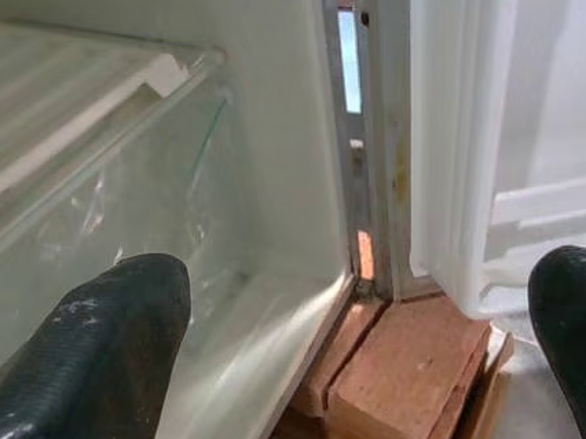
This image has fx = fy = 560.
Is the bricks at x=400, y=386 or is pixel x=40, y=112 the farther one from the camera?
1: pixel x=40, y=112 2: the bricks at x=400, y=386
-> 2
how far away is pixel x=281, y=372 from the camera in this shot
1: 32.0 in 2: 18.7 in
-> 2
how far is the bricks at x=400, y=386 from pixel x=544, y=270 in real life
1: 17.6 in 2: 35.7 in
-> 1
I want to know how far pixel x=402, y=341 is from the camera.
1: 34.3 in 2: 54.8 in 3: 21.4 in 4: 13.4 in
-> 3
